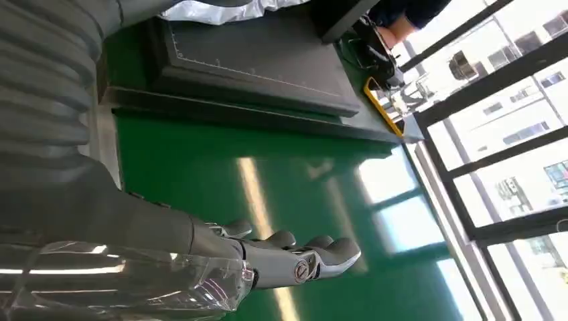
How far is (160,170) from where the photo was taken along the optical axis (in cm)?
32.4

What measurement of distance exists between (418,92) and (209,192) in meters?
0.640

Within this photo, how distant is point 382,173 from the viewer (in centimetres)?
72.5

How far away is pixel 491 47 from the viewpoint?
329.9cm

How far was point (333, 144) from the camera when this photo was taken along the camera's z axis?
0.620m

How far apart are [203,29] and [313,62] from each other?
21.5 centimetres

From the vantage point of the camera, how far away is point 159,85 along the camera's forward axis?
0.305 metres

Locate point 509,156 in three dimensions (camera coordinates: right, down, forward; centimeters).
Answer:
(228.5, -5.7, 291.6)

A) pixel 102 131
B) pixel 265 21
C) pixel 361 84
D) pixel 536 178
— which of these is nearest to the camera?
pixel 102 131

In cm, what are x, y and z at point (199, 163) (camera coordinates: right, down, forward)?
(-10.7, 0.1, 36.5)

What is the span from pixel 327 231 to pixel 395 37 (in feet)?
3.720

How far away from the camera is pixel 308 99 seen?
0.444 meters

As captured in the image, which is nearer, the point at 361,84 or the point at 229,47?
the point at 229,47

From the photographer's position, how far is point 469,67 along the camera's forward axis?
0.673 meters

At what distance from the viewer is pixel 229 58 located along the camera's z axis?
353 millimetres

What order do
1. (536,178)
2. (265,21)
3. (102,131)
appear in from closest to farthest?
(102,131) < (265,21) < (536,178)

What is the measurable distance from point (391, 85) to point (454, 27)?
3600 mm

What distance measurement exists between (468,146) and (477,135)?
0.515ft

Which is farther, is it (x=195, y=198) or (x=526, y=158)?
(x=526, y=158)

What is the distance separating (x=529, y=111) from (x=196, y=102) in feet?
12.232

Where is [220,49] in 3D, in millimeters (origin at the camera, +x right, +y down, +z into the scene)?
(-78, -137, 349)

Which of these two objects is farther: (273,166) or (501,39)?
(501,39)

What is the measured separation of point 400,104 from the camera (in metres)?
0.793
